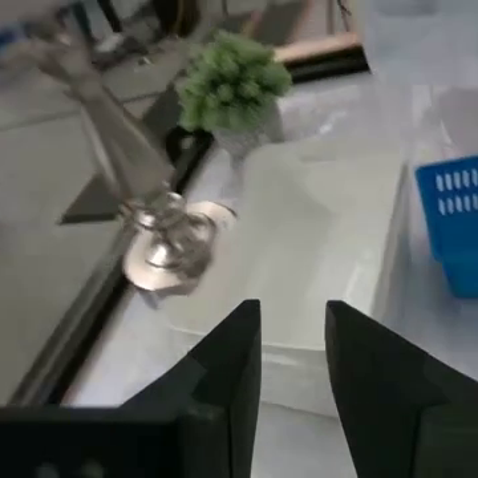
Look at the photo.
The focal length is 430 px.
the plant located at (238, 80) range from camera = 509 mm
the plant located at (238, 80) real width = 111 mm
